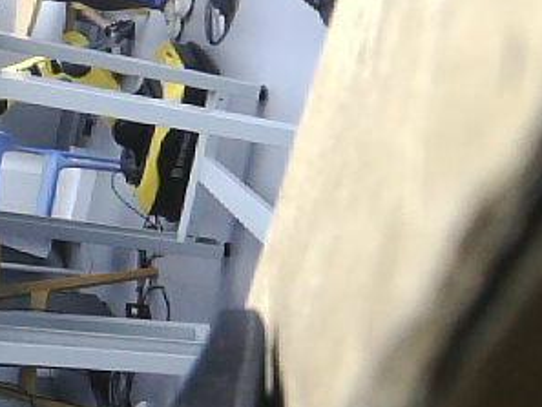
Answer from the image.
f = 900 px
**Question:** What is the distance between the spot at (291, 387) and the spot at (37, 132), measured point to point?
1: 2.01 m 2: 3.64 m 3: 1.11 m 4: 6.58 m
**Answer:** 2

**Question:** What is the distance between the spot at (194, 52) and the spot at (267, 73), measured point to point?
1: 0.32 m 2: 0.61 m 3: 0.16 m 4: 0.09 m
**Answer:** 2

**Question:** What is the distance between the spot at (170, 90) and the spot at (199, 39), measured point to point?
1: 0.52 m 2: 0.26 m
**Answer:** 1

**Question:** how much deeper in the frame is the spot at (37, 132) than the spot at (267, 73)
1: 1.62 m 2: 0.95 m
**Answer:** 2

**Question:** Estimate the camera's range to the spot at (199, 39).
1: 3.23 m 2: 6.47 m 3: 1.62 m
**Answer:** 1

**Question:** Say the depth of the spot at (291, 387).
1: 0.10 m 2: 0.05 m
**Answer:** 1

